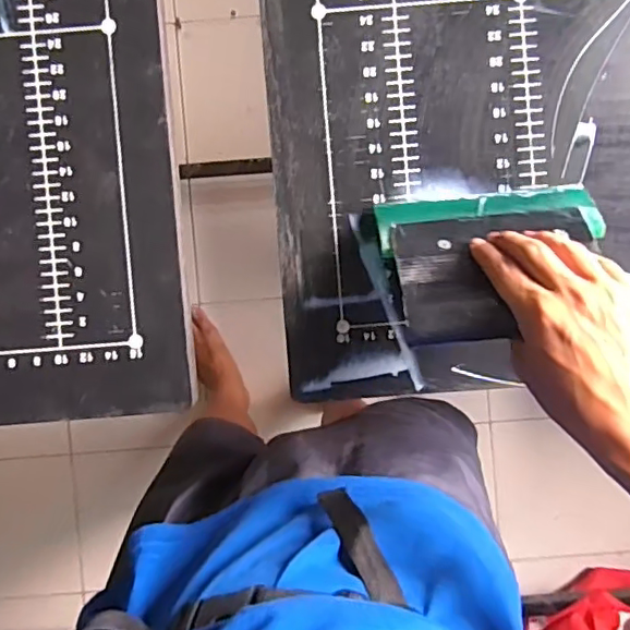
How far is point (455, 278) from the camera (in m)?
0.430
